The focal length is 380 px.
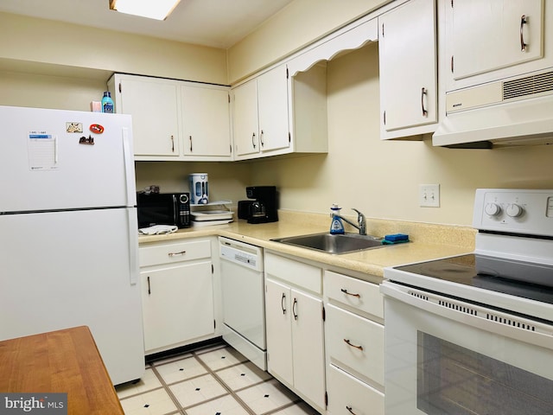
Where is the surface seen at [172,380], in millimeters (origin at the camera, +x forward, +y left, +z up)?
(2385, 653, -1087)

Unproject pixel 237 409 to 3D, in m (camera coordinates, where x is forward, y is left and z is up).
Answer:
(2.05, 0.21, -1.09)

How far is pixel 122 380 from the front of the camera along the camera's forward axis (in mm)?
2305

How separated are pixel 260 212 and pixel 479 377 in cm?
220

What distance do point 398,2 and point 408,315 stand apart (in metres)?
1.35

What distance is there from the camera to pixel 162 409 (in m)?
2.08

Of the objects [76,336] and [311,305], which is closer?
[76,336]

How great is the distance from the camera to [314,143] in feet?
8.54

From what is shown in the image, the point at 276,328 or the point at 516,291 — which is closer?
the point at 516,291

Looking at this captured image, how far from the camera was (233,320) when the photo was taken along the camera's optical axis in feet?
8.68

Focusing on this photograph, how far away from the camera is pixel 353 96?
2396 mm

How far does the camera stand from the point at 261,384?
2.30m

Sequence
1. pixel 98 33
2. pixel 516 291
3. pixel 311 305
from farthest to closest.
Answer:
pixel 98 33
pixel 311 305
pixel 516 291

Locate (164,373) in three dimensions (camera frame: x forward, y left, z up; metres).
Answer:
(2.48, 0.73, -1.08)

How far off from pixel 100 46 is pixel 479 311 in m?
2.83

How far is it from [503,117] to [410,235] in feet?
2.96

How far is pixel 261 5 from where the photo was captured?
2451 millimetres

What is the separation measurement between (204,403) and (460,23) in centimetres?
221

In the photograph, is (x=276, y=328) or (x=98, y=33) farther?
(x=98, y=33)

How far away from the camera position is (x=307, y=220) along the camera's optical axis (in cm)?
283

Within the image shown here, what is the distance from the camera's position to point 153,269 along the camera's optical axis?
2.58 meters

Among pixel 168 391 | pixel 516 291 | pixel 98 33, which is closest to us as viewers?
pixel 516 291

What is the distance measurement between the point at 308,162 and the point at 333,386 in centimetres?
160
